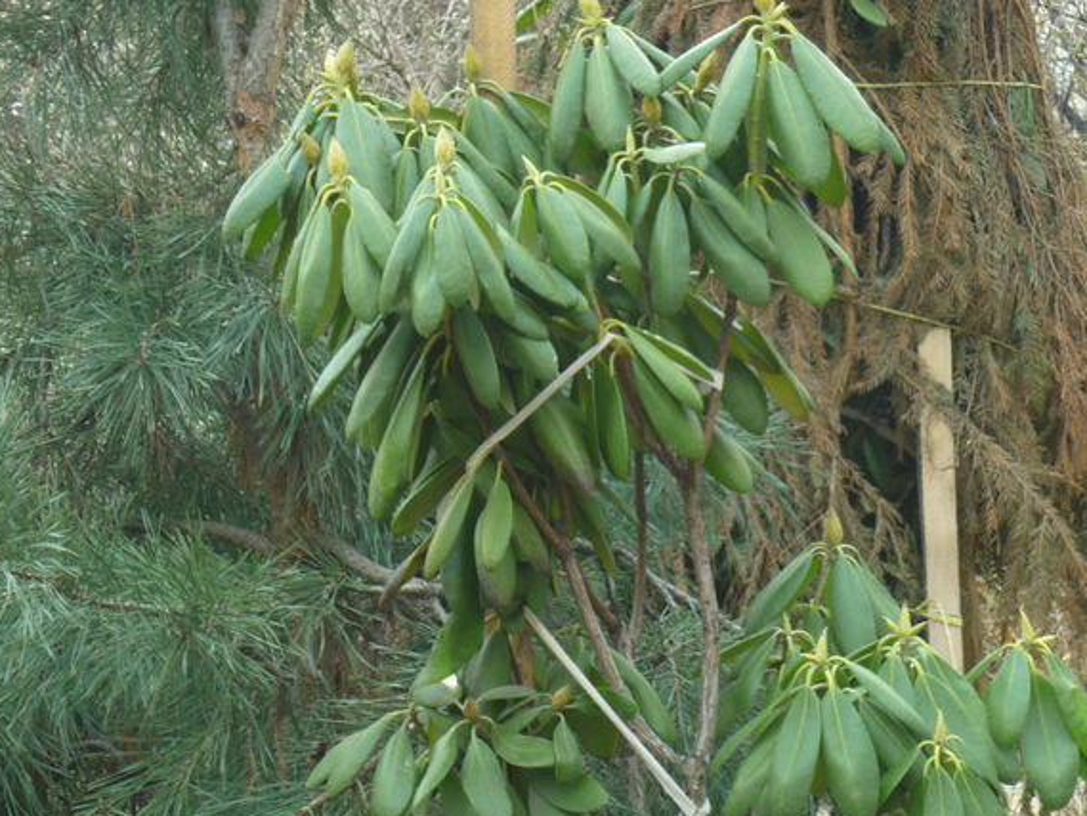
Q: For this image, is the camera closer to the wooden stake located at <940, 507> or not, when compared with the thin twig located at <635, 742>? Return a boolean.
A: False
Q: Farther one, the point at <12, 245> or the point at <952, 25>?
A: The point at <952, 25>
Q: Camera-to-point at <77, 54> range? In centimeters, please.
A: Approximately 323 cm
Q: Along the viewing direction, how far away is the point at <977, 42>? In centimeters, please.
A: Approximately 362 cm
